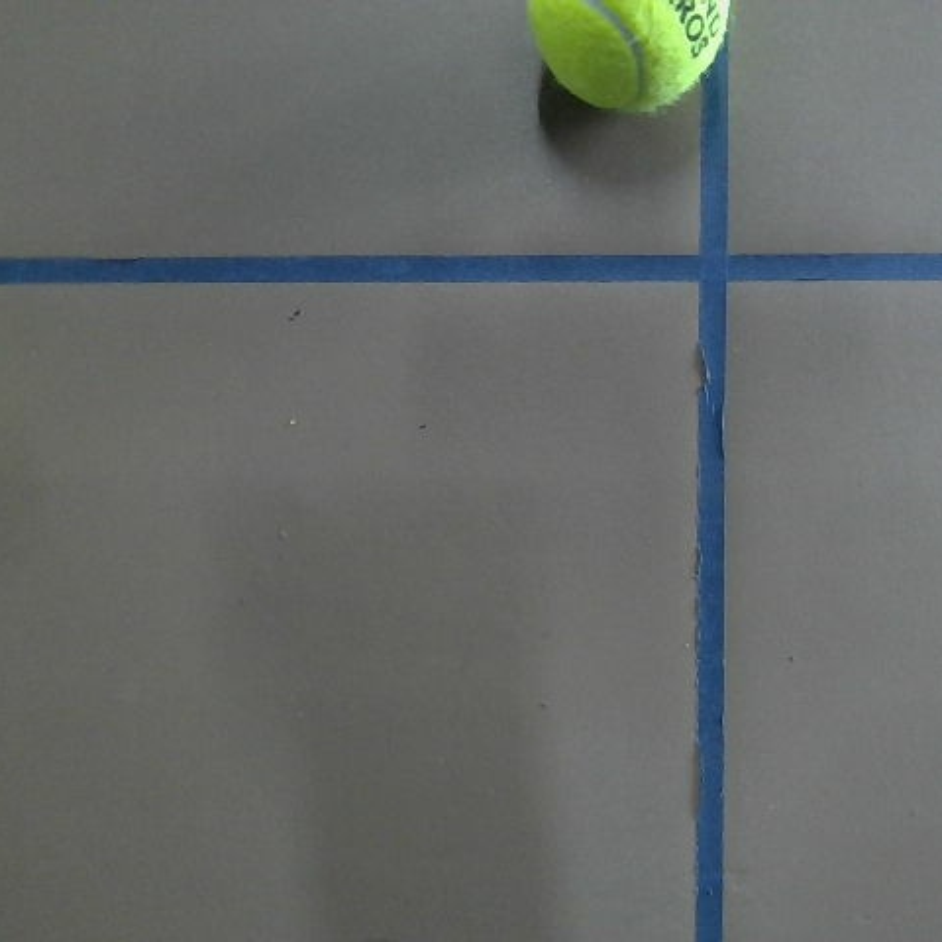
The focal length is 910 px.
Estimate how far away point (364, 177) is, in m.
0.348
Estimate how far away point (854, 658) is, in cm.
34.1
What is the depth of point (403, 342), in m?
0.348
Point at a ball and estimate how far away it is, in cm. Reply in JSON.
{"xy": [628, 50], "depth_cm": 29.2}
